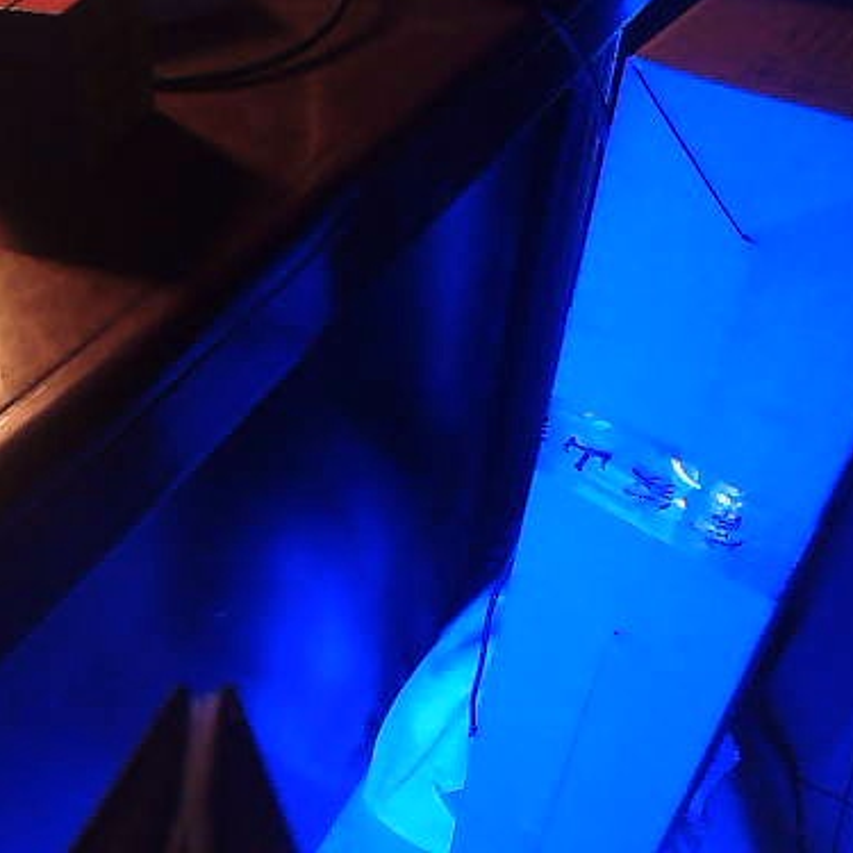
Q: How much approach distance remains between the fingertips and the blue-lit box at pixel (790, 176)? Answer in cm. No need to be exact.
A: 26 cm
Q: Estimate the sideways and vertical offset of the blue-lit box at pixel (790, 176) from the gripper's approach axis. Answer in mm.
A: 168 mm to the right, 64 mm down
